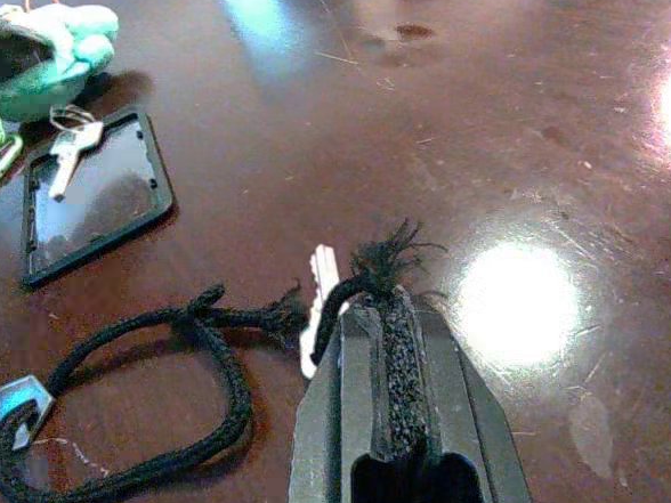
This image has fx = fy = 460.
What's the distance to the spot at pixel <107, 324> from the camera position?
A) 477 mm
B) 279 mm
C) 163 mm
C
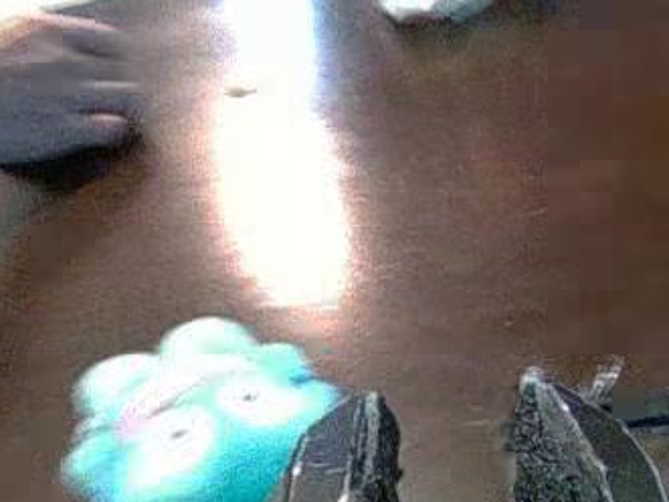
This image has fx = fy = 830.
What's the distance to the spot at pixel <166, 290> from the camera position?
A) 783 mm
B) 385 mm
B
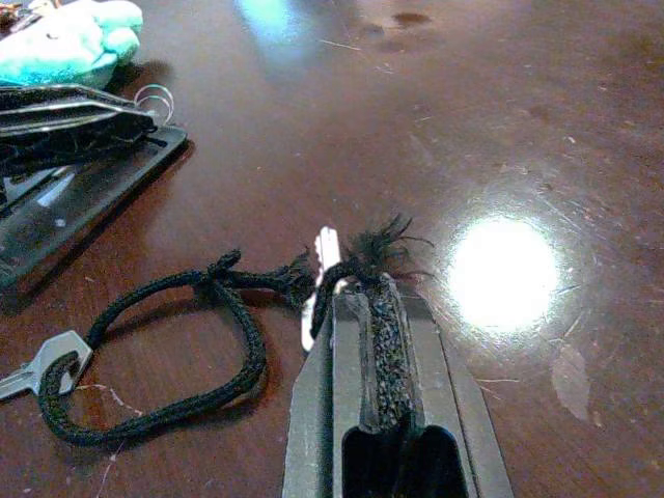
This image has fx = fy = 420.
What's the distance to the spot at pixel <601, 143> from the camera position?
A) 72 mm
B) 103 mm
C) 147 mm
C
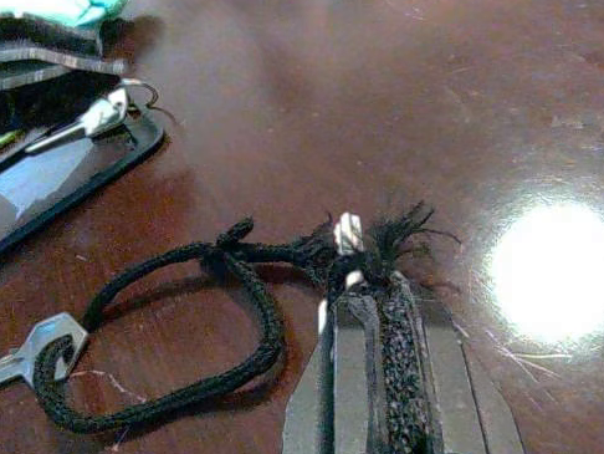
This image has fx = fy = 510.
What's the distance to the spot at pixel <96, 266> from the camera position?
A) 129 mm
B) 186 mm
B
